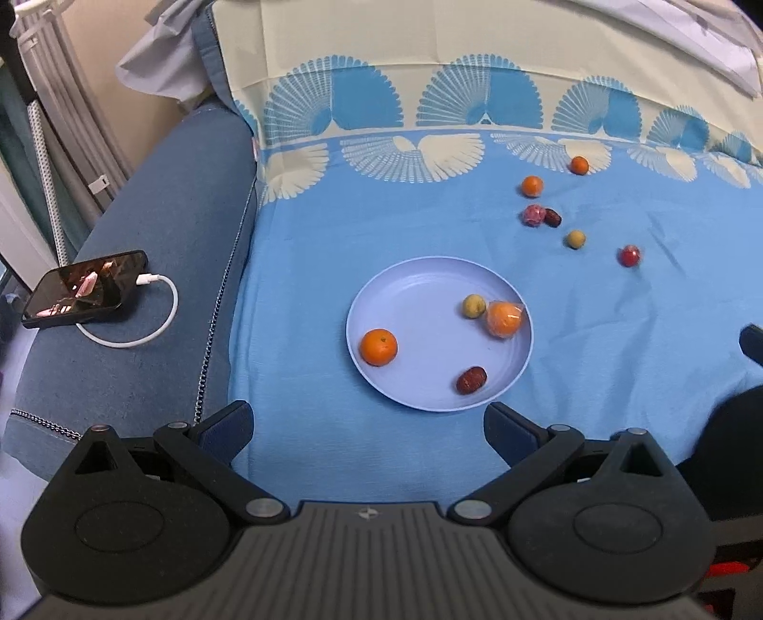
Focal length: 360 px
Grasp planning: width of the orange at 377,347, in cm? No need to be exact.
About 4cm

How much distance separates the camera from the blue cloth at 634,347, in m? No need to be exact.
About 0.33m

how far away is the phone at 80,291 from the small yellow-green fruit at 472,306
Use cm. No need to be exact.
About 40cm

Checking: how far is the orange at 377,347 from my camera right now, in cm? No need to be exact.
About 35cm

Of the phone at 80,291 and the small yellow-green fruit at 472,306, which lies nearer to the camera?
The phone

